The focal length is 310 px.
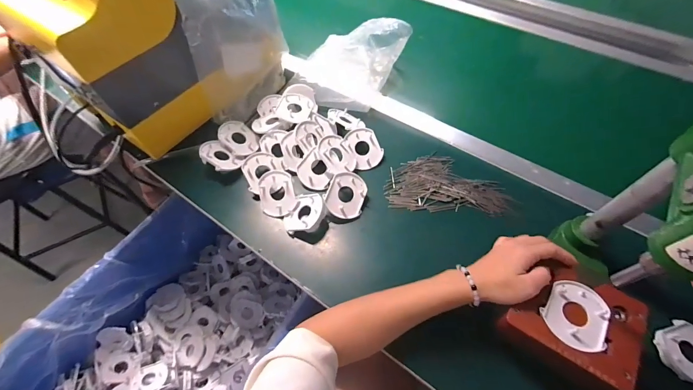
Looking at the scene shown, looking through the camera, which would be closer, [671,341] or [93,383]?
[671,341]

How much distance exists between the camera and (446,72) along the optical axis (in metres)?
1.615

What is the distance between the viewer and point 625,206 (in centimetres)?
33.9

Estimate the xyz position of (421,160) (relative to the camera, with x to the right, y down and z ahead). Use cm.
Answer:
(12.8, -6.0, 52.8)

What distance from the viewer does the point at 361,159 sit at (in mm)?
520

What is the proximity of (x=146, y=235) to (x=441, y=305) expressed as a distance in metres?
0.645

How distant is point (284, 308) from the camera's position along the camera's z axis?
2.237ft

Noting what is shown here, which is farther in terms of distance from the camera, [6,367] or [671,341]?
[6,367]

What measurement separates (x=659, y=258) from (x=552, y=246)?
115 mm

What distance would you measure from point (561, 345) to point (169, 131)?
2.029 ft

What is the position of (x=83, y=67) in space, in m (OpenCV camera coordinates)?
(-0.324, -0.156, 0.378)

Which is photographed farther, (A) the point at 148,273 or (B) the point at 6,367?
(A) the point at 148,273

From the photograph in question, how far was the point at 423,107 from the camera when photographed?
6.146 ft

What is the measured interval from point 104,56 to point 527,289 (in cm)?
57.2

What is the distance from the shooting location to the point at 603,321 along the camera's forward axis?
326 mm

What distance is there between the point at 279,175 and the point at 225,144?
0.420 ft

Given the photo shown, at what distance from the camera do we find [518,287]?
12.76 inches

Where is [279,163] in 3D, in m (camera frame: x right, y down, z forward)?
(-0.113, -0.053, 0.520)

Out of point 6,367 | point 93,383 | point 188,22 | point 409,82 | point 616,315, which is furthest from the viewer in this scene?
point 409,82

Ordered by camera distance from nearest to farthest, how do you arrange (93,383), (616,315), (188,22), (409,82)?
1. (616,315)
2. (188,22)
3. (93,383)
4. (409,82)

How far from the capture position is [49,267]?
117.1 centimetres

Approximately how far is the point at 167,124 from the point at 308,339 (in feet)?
1.377

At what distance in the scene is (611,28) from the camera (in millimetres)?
789
